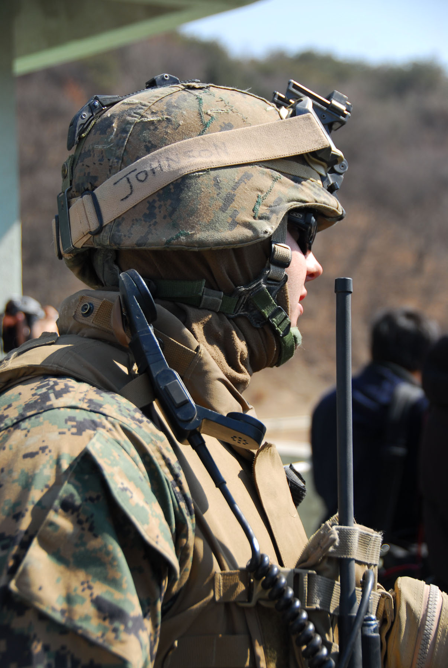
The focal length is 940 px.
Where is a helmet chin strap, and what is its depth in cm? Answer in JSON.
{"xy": [245, 296], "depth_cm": 94.7}
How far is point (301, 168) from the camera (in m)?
0.99
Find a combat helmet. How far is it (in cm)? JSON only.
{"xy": [198, 184], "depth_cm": 92.4}
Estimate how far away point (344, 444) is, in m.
0.86
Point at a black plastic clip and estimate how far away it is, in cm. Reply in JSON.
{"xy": [64, 223], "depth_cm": 97.7}
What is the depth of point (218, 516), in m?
0.83
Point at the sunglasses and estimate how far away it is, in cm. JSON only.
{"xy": [303, 228], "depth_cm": 99.4}
